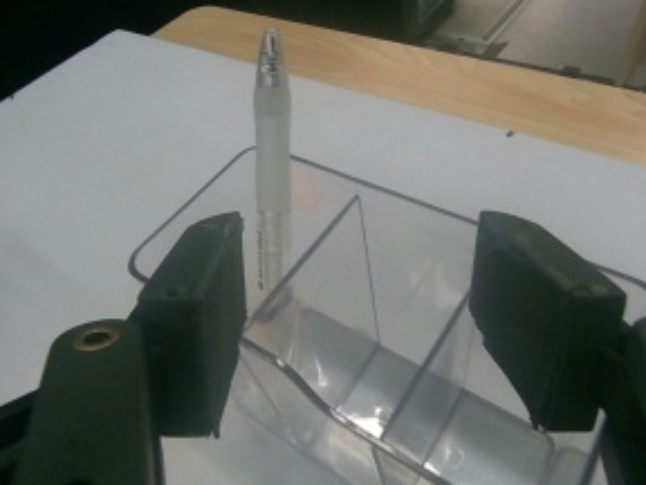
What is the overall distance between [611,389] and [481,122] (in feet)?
0.991

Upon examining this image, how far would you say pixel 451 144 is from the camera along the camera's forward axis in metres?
0.306

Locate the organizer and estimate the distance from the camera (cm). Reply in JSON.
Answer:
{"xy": [409, 400], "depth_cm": 12.5}

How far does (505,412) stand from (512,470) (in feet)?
0.073

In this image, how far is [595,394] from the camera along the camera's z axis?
78mm

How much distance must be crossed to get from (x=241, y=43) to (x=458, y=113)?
0.775 feet

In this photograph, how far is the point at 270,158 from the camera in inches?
6.01

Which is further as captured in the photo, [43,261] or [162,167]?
[162,167]

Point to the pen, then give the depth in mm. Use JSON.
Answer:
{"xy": [274, 153], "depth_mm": 152}

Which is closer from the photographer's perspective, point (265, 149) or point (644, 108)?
point (265, 149)

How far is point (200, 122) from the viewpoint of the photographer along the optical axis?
1.196 feet

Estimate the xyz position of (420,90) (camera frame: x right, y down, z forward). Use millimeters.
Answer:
(76, -118, 383)

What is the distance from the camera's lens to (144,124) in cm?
37.4

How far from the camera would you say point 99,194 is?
1.074 feet

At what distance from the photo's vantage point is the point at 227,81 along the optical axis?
0.396m

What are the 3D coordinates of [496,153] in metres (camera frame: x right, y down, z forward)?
(0.105, -0.053, 0.295)

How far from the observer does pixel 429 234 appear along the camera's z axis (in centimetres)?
14.6

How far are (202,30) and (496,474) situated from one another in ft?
1.601

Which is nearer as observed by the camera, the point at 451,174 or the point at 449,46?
the point at 451,174
